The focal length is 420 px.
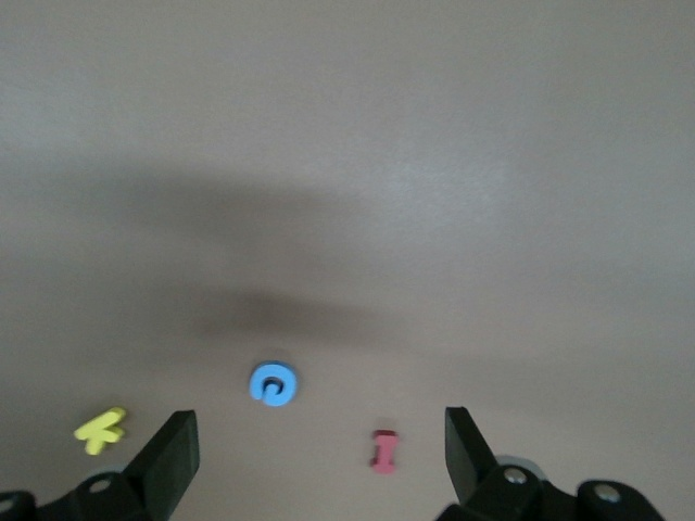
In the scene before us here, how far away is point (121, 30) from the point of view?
0.260 meters

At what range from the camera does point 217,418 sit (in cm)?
30.7

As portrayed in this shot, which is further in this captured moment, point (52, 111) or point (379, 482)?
point (379, 482)

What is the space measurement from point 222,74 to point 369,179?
11.6 cm

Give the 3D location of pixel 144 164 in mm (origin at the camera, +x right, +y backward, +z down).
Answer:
(-135, -275, -64)

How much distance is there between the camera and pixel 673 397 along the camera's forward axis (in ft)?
1.058

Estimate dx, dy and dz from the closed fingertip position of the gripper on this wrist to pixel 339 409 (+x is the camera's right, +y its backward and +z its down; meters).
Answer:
(0.003, -0.148, 0.050)

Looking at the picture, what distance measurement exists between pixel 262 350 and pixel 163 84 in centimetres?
18.9

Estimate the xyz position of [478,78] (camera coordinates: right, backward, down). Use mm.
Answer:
(85, -276, -121)

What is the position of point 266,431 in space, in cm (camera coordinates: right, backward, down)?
(-6.2, -31.1, 12.6)

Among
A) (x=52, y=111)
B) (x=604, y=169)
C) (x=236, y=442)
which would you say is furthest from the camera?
(x=236, y=442)

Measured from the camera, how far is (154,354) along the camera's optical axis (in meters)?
0.296

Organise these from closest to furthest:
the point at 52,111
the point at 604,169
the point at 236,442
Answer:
the point at 52,111
the point at 604,169
the point at 236,442

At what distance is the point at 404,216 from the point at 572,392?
0.618 ft

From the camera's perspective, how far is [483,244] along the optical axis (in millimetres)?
296

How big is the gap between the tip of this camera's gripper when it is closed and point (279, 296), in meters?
0.141

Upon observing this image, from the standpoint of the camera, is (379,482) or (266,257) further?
(379,482)

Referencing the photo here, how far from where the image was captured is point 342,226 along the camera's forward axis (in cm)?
28.9

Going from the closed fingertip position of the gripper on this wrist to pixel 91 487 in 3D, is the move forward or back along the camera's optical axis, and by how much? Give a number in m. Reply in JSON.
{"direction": "back", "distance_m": 0.063}

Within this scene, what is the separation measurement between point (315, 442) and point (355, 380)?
2.26 inches

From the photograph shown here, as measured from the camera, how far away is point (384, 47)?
27.0 centimetres

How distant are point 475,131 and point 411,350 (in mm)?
159

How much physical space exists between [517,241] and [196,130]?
231mm

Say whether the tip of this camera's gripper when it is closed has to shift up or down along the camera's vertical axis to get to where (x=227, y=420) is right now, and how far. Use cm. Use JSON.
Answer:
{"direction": "down", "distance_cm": 5.7}

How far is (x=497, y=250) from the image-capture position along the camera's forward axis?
0.297m

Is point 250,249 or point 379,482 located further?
point 379,482

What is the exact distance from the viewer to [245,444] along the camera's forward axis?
312mm
